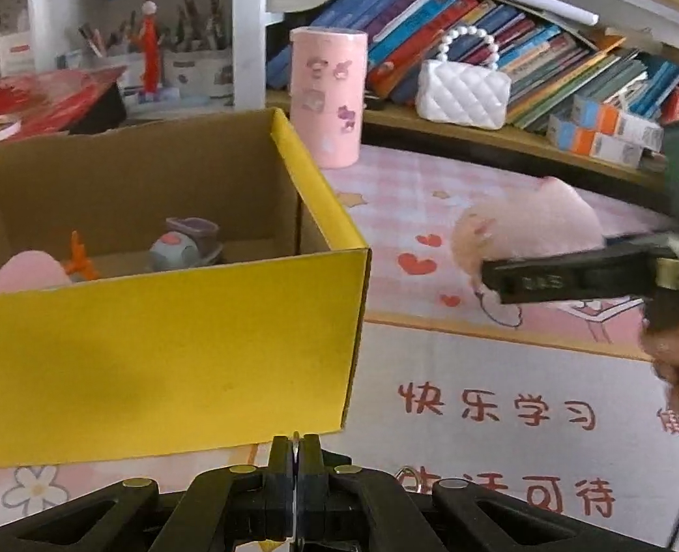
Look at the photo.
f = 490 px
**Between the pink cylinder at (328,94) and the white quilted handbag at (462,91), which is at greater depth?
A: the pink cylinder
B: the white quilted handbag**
B

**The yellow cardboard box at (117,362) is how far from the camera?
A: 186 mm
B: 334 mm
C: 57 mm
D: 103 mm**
A

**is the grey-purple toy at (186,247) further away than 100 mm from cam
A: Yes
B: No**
A

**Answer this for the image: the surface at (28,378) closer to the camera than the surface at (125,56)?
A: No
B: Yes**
B

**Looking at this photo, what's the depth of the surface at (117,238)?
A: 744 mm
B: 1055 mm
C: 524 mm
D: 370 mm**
D

